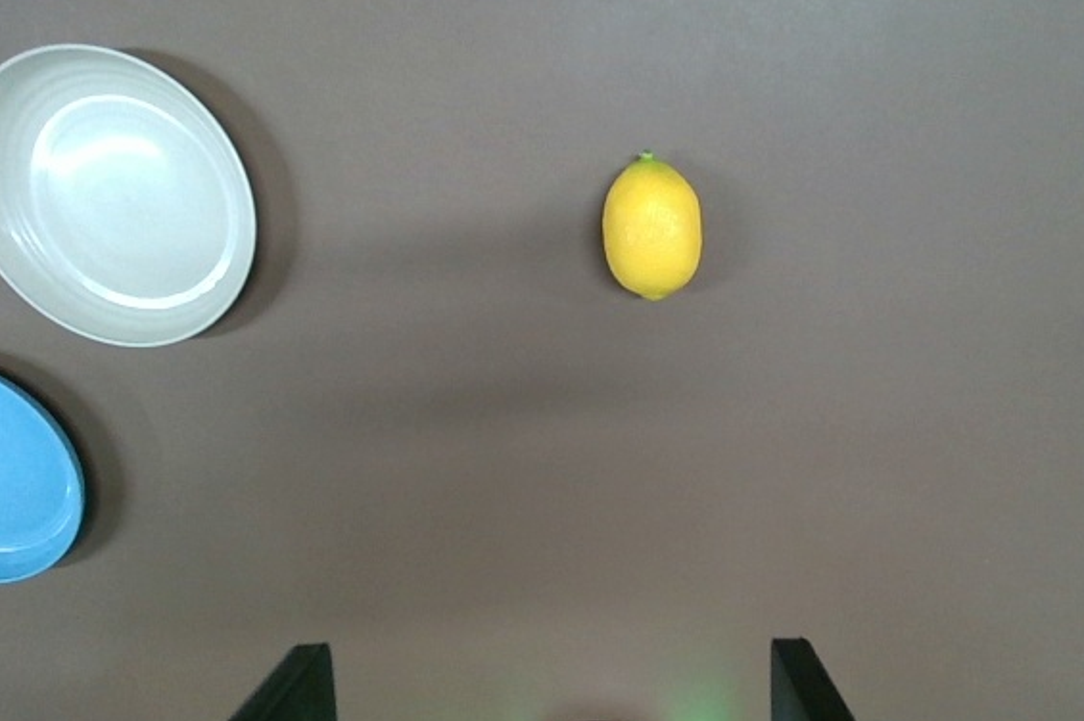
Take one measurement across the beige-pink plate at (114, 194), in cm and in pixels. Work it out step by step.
Physical size ≈ 20.1 cm
Opposite edges: (120, 52), (120, 346)
Apparent size = 346 - 52 = 294 px
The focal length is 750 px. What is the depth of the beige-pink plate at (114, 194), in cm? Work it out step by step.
Distance from the camera = focal length · physical size / apparent size = 750 · 20.1 / 294 = 51.3 cm
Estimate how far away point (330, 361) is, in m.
0.556
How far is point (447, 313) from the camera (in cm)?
54.0
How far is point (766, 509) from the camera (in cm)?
58.6
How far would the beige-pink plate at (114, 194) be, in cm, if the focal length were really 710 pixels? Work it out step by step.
Distance from the camera = focal length · physical size / apparent size = 710 · 20.1 / 294 = 48.5 cm
